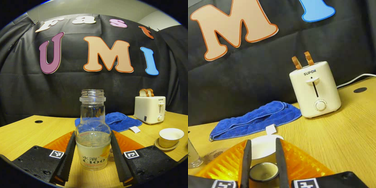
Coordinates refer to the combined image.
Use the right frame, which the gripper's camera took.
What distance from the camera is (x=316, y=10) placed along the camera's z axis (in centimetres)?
58.9

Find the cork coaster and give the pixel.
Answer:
(213,155)

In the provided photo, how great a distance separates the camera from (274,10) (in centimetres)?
59.5

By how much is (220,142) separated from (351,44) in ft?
2.416

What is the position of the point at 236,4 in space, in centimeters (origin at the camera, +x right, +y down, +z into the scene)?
(-22.4, -51.9, 58.5)

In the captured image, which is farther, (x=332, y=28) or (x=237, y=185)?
(x=332, y=28)

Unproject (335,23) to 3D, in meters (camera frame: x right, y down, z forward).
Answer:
(0.273, -0.380, 0.594)

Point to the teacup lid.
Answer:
(264, 171)

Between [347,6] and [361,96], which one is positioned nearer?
[361,96]

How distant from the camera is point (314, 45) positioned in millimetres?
631

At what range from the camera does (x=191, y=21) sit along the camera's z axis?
60.3 centimetres

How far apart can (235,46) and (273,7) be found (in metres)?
0.292

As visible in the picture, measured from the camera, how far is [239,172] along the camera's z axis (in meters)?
0.086

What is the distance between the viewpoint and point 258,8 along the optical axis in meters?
0.590

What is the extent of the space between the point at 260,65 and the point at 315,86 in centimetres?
34.3

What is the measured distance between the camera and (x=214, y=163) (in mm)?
93

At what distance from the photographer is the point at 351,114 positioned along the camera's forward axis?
1.194 feet

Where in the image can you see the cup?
[264, 145]

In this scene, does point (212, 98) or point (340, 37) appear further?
point (212, 98)

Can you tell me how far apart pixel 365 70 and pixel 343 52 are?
156mm
